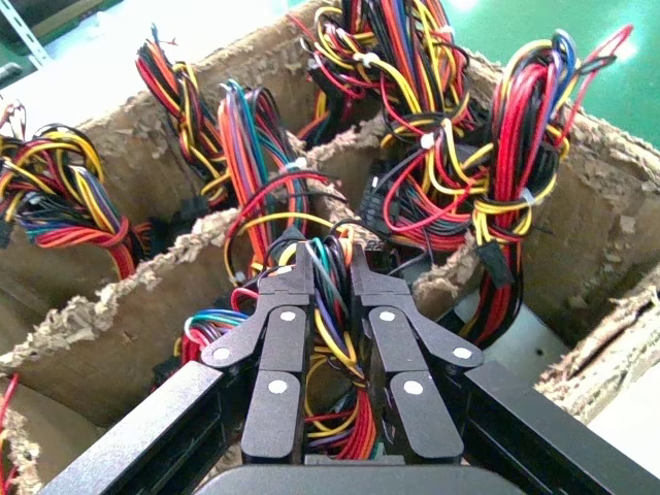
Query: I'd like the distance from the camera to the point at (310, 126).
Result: 12.1 inches.
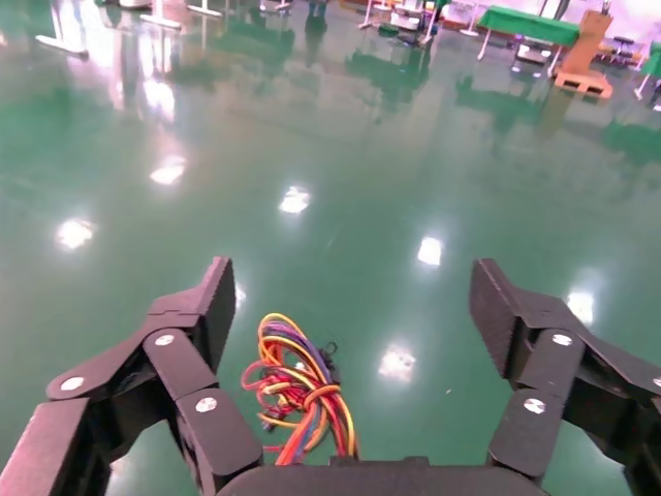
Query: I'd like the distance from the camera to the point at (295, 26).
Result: 195.6 inches.
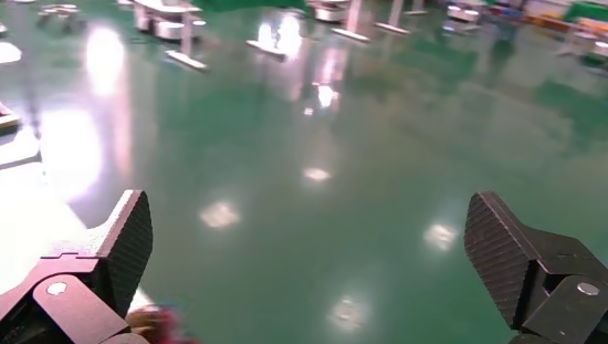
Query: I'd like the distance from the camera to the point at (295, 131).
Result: 112.0 inches.
